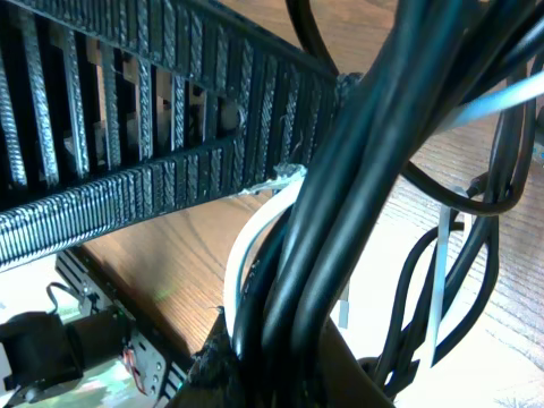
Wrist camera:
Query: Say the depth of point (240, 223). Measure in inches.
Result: 14.4
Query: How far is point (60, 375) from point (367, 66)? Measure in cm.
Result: 43.2
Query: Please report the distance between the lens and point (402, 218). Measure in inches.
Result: 10.7
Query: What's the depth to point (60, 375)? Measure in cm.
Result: 38.9
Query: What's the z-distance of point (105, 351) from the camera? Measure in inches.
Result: 17.3
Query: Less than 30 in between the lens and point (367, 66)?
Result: Yes
